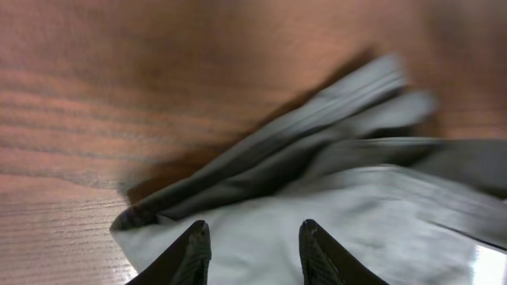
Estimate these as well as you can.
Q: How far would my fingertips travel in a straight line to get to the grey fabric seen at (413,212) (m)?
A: 0.206
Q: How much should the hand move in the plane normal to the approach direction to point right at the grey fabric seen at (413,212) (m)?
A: 0.146 right; 0.090 down
